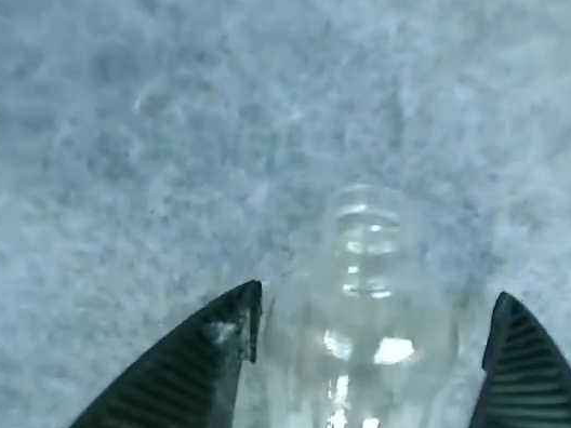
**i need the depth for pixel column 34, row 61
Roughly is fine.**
11 centimetres

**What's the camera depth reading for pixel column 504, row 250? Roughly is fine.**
11 centimetres

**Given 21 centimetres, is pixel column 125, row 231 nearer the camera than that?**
yes

